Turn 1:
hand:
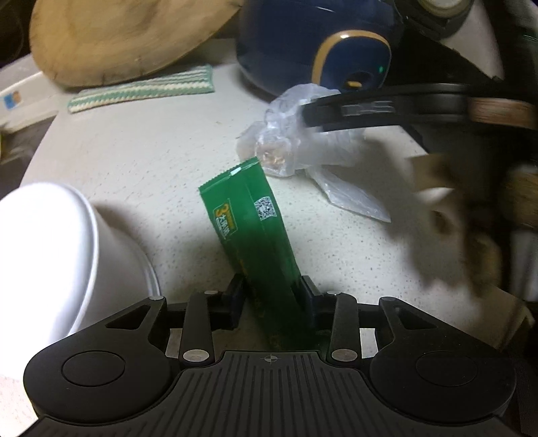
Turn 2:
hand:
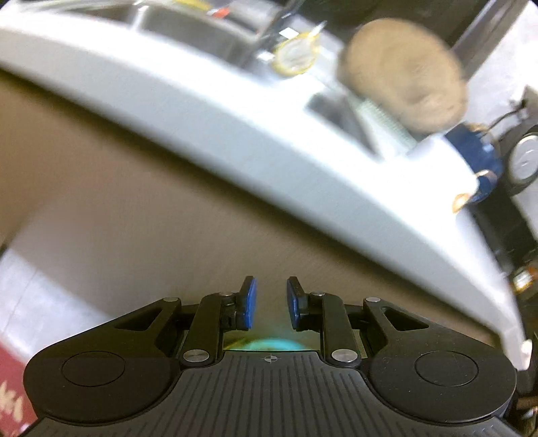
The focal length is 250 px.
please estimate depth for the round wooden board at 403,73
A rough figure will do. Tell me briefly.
531 mm from the camera.

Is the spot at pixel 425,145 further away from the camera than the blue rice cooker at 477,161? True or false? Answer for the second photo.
False

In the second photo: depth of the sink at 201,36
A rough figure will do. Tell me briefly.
502 mm, roughly.

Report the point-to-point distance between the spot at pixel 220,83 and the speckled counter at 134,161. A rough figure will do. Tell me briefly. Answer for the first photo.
It comes to 203 mm.

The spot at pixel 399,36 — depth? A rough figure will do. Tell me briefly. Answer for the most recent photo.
It's 483 mm away.

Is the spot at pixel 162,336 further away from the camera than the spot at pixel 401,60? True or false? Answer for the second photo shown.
False

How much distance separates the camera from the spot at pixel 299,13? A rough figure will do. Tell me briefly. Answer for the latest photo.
520 mm, roughly.

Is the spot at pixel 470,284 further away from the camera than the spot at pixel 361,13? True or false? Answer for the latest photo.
False

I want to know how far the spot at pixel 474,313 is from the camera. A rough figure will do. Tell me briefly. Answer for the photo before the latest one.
Roughly 179 mm from the viewpoint.

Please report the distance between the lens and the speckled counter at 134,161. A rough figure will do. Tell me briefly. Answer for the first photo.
About 224 mm.

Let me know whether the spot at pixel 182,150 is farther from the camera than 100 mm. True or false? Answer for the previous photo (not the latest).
True

